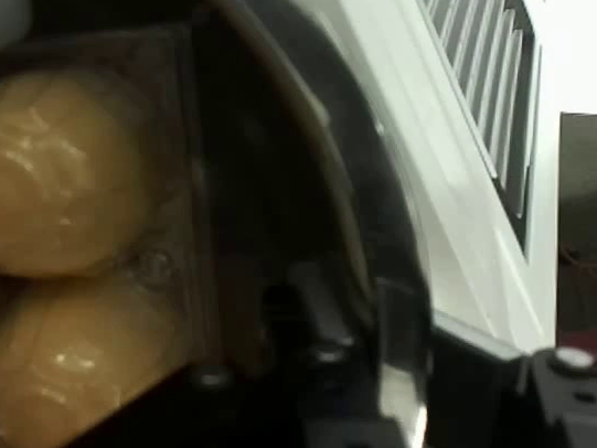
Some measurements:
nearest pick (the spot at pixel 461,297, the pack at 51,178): pack at 51,178
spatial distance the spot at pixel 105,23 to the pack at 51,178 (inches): 1.5
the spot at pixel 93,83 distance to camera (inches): 6.6
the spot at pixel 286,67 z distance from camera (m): 0.142
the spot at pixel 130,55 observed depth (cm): 17.4
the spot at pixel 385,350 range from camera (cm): 14.1
